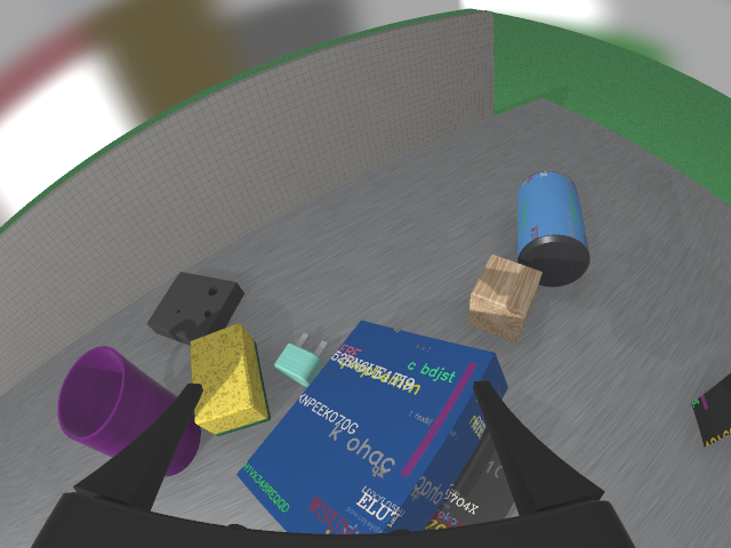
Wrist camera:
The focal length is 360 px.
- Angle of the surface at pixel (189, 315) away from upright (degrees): 90
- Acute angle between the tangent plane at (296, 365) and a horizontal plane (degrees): 1
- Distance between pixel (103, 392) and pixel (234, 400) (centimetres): 13.9
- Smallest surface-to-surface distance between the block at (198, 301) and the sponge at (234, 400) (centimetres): 0.6
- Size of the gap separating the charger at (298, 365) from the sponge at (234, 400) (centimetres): 2.0
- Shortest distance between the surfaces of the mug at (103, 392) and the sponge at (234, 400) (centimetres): 1.7
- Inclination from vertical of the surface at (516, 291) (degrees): 90
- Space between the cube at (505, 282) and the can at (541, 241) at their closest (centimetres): 1.4
